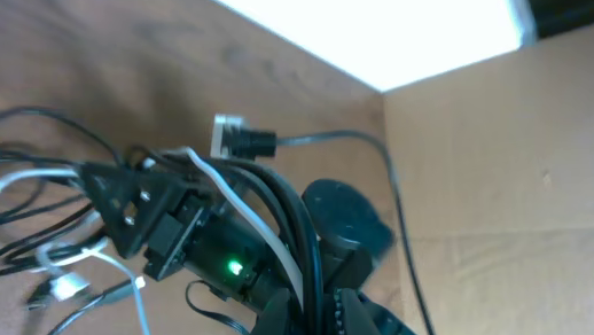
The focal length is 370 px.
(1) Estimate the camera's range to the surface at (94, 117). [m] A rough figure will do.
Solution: 0.43 metres
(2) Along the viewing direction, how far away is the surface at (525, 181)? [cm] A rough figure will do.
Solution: 79 centimetres
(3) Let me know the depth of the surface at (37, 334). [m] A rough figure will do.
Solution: 0.35 metres
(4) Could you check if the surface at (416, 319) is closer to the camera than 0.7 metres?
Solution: nope
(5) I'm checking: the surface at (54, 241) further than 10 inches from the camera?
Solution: yep
